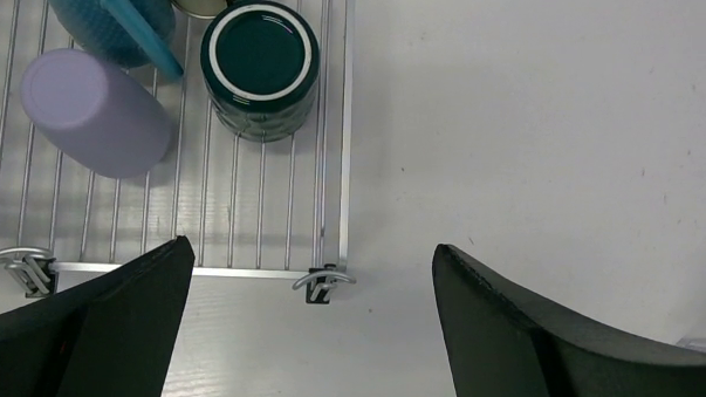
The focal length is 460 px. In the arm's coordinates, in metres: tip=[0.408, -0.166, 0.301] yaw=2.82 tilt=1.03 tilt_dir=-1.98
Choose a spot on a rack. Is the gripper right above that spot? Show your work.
Rack: pixel (262, 209)
Spot straight below the gripper: (276, 259)
Error right in the image ≈ -0.014 m
Error up in the image ≈ 0.046 m
Image right, in the arm's axes = (cos(yaw), sin(yaw)) = (cos(2.82), sin(2.82)) = (-0.949, 0.316)
Image up, in the arm's axes = (-sin(yaw), cos(yaw)) = (-0.316, -0.949)
Move = error right * image right + error up * image up = -0.014 * (-0.949, 0.316) + 0.046 * (-0.316, -0.949) = (-0.001, -0.048) m
Goal = tip + move = (0.408, -0.166) + (-0.001, -0.048) = (0.407, -0.214) m
Distance to move = sqrt((-0.001)^2 + (-0.048)^2) = 0.048 m
Lined up (within 0.02 m)? 0.048 >= 0.02, so no
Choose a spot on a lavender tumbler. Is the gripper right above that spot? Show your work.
Lavender tumbler: pixel (88, 107)
Spot straight below the gripper: (276, 259)
Error right in the image ≈ -0.122 m
Error up in the image ≈ 0.087 m
Image right, in the arm's axes = (cos(yaw), sin(yaw)) = (cos(2.82), sin(2.82)) = (-0.949, 0.316)
Image up, in the arm's axes = (-sin(yaw), cos(yaw)) = (-0.316, -0.949)
Move = error right * image right + error up * image up = -0.122 * (-0.949, 0.316) + 0.087 * (-0.316, -0.949) = (0.088, -0.121) m
Goal = tip + move = (0.408, -0.166) + (0.088, -0.121) = (0.496, -0.287) m
Distance to move = sqrt(0.088^2 + (-0.121)^2) = 0.150 m
Lined up (within 0.02 m)? 0.150 >= 0.02, so no
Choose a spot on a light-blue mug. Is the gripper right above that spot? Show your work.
Light-blue mug: pixel (109, 0)
Spot straight below the gripper: (276, 259)
Error right in the image ≈ -0.120 m
Error up in the image ≈ 0.164 m
Image right, in the arm's axes = (cos(yaw), sin(yaw)) = (cos(2.82), sin(2.82)) = (-0.949, 0.316)
Image up, in the arm's axes = (-sin(yaw), cos(yaw)) = (-0.316, -0.949)
Move = error right * image right + error up * image up = -0.120 * (-0.949, 0.316) + 0.164 * (-0.316, -0.949) = (0.062, -0.194) m
Goal = tip + move = (0.408, -0.166) + (0.062, -0.194) = (0.470, -0.360) m
Distance to move = sqrt(0.062^2 + (-0.194)^2) = 0.204 m
Lined up (within 0.02 m)? 0.204 >= 0.02, so no
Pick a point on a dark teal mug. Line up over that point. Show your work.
Dark teal mug: pixel (259, 48)
Spot straight below the gripper: (276, 259)
Error right in the image ≈ -0.022 m
Error up in the image ≈ 0.141 m
Image right, in the arm's axes = (cos(yaw), sin(yaw)) = (cos(2.82), sin(2.82)) = (-0.949, 0.316)
Image up, in the arm's axes = (-sin(yaw), cos(yaw)) = (-0.316, -0.949)
Move = error right * image right + error up * image up = -0.022 * (-0.949, 0.316) + 0.141 * (-0.316, -0.949) = (-0.024, -0.141) m
Goal = tip + move = (0.408, -0.166) + (-0.024, -0.141) = (0.384, -0.307) m
Distance to move = sqrt((-0.024)^2 + (-0.141)^2) = 0.143 m
Lined up to begin with (within 0.02 m)? 0.143 >= 0.02, so no
